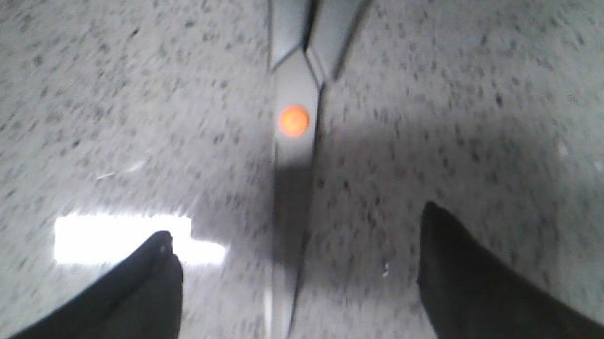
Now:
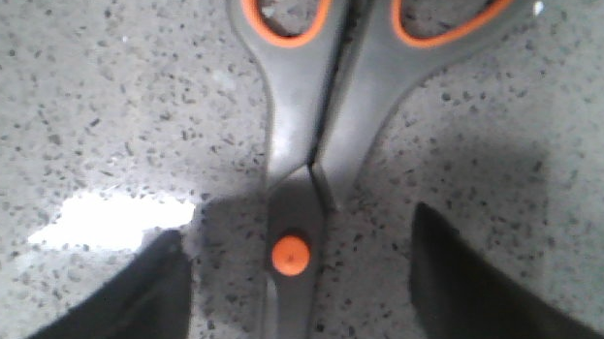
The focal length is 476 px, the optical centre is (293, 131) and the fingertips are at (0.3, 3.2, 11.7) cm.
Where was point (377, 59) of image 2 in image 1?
out of view
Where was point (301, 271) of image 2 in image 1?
[302, 131]
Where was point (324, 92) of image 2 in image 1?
out of view
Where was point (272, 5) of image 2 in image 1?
out of view
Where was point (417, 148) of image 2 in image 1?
[388, 33]
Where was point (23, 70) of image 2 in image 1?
out of view
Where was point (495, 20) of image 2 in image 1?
out of view
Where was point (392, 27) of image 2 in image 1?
out of view
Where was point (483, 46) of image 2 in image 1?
out of view
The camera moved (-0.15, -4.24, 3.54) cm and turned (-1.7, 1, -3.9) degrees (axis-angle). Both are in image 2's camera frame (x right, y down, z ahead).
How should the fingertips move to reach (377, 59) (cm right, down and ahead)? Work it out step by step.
Match in image 1: out of view, so can't triangulate
Depth by eye ≈ 12.4 cm
Right of the camera = (x - centre x) · depth / focal length = (377 - 293) · 12.4 / 476 = 2.2 cm
Down from the camera = (y - centre y) · depth / focal length = (59 - 131) · 12.4 / 476 = -1.9 cm
From the fingertips = (right, down, depth) - fingertips = (2.2, -1.9, 12.4) - (0.3, 3.2, 11.7) = (1.9, -5.1, 0.7) cm
Between the fingers? no
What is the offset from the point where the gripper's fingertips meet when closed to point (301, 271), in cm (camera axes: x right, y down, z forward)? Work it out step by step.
Match in image 1: (302, 131)
Lens distortion: small
Corrected for the turn = (302, 131) rotated by (1.7, -1, 3.9) degrees = (294, 117)
Disparity in y = 117 - 271 = -154 px
Pixels from centre = 117 - 131 = -14 px
Depth = (focal length · move down - pixels from centre · move ahead) / disparity = (476 · (-4.24) - (-14) · 3.54) / (-154) = (-2018.24 - (-49.56)) / (-154) = -1968.68 / (-154) = 12.8 cm
Right of the camera = (x - centre x) · depth / focal length = (301 - 293) · 12.8 / 476 = 0.2 cm
Down from the camera = (y - centre y) · depth / focal length = (271 - 131) · 12.8 / 476 = 3.8 cm
From the fingertips = (right, down, depth) - fingertips = (0.2, 3.8, 12.8) - (0.3, 3.2, 11.7) = (-0.1, 0.6, 1.1) cm
Between the fingers? maybe
